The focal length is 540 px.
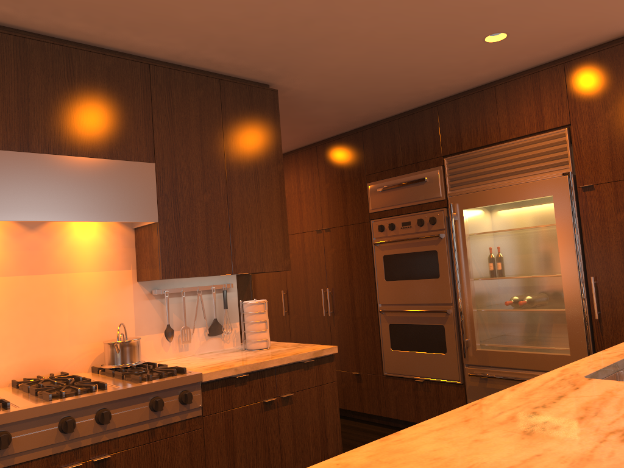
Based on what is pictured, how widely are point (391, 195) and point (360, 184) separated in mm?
379

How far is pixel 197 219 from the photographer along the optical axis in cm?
302

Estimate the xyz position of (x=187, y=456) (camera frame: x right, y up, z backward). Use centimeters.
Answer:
(-57, -102, -247)

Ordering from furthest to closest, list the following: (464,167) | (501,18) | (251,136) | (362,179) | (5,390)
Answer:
(362,179), (464,167), (251,136), (501,18), (5,390)

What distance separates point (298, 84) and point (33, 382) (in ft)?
7.61

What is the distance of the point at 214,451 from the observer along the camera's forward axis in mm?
2564

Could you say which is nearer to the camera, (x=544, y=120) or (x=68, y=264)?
(x=68, y=264)

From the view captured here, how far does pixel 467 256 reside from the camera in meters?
3.90

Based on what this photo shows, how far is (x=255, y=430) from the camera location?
273cm

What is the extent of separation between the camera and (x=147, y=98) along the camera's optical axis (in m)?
2.90

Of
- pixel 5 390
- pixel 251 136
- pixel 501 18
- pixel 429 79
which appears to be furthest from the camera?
pixel 429 79

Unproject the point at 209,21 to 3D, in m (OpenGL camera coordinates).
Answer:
(-0.50, 1.03, -2.61)

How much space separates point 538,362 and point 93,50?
322cm

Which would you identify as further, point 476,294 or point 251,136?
point 476,294

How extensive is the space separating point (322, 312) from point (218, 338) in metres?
1.84

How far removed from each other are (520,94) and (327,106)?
1.36 meters

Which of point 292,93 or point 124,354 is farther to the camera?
point 292,93

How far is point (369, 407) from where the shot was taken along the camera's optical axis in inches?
183

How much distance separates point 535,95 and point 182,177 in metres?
2.33

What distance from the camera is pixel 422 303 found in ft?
13.8

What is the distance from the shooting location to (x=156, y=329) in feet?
10.2

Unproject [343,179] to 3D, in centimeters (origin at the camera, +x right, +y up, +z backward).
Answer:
(28, 49, -486)

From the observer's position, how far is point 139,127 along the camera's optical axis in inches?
112
